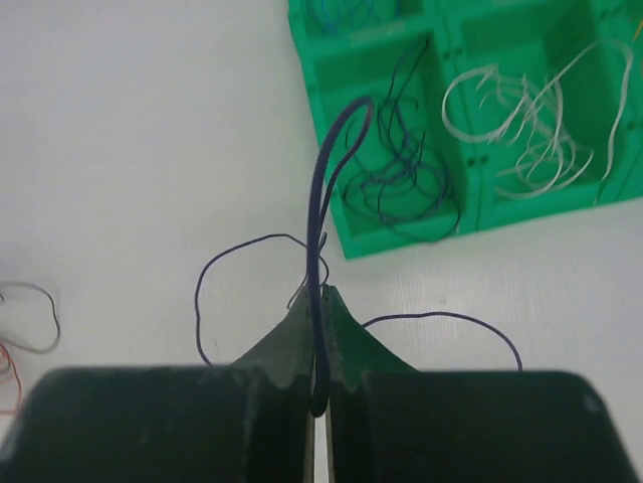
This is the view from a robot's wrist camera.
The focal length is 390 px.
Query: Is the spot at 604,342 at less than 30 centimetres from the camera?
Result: No
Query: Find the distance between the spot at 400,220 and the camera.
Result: 38.4 centimetres
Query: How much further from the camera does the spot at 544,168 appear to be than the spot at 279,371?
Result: 29.8 centimetres
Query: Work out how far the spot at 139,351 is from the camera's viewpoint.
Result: 41.0 centimetres
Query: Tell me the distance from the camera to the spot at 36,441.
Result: 3.0 centimetres
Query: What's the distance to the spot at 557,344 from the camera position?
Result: 36.5 centimetres
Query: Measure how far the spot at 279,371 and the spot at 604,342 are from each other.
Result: 40.0 centimetres
